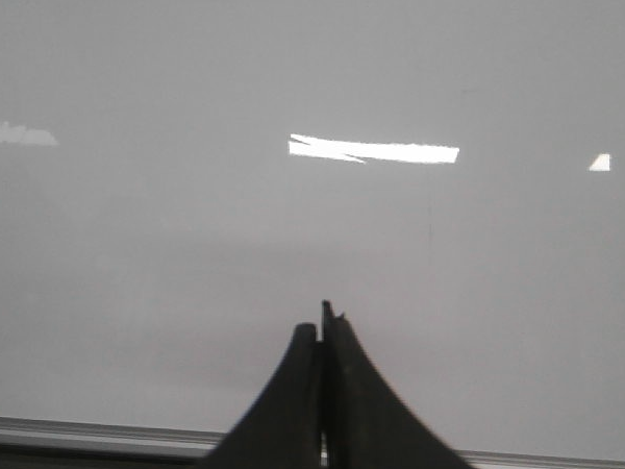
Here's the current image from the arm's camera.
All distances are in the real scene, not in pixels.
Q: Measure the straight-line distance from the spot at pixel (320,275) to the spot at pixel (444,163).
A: 0.111 m
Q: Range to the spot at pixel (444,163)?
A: 0.338 m
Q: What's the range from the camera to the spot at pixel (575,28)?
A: 0.331 m
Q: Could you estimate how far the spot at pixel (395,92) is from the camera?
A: 0.338 m
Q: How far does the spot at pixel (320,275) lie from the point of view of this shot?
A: 0.347 m
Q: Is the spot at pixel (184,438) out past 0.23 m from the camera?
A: Yes
